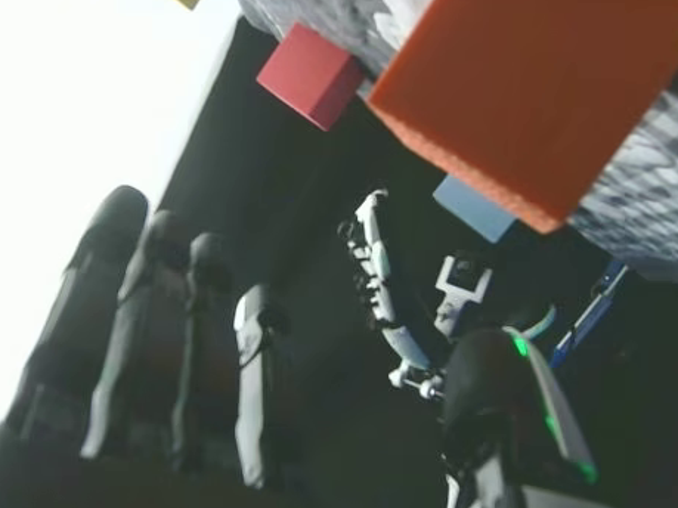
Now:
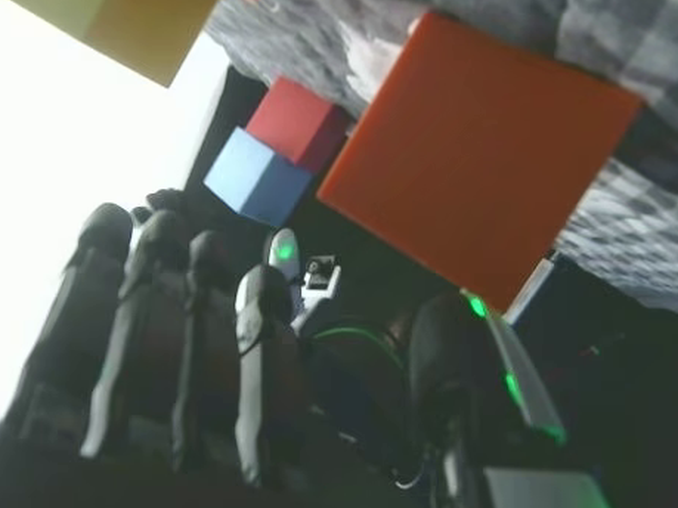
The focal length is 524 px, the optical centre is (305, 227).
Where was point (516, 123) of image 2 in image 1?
[583, 26]
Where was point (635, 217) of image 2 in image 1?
[669, 165]
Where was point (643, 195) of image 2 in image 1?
out of view
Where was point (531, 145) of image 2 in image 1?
[597, 49]
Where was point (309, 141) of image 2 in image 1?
[322, 91]
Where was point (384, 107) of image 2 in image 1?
[443, 5]
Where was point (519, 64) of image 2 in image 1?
out of view
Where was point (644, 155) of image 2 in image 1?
out of view
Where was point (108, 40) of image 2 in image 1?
out of view
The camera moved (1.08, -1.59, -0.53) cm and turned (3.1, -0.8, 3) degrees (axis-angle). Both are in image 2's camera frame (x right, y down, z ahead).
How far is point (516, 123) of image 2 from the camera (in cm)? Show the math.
Match in image 1: (583, 26)
Lens distortion: too large to triangulate
Depth by eye ~ 10.6 cm
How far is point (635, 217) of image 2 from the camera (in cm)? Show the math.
Match in image 1: (669, 165)
Lens distortion: too large to triangulate
Depth by eye ~ 18.1 cm
